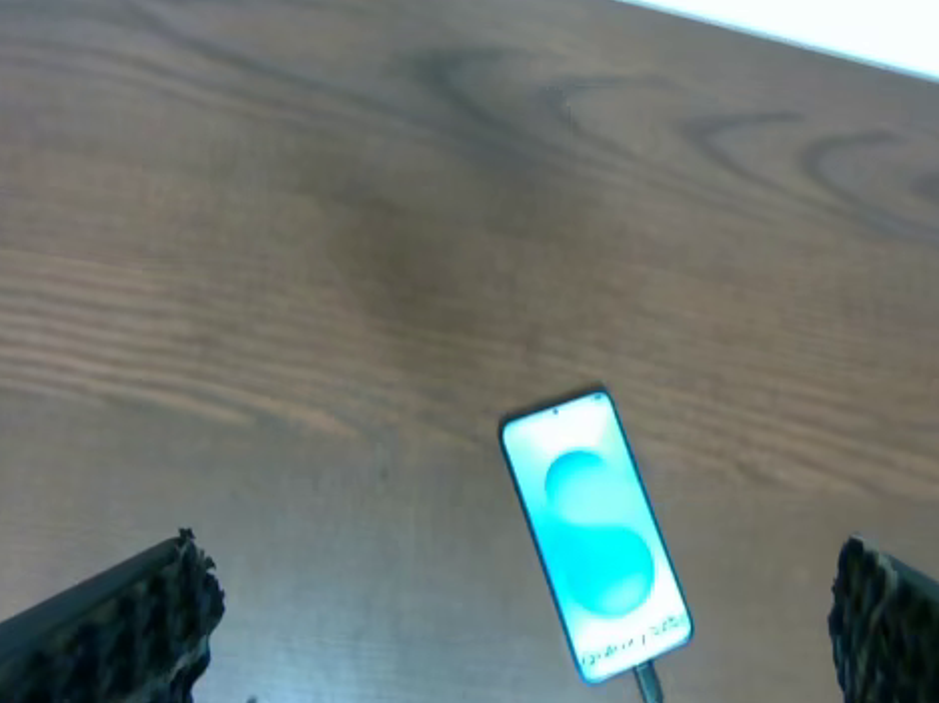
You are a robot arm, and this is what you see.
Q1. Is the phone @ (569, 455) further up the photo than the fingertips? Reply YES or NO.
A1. YES

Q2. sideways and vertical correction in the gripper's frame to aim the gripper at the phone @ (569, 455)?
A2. right: 23 millimeters and down: 157 millimeters

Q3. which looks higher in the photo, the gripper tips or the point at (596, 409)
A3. the point at (596, 409)

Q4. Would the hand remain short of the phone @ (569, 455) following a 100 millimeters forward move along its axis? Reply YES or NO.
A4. YES

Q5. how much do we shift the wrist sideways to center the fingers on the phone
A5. right: 23 millimeters

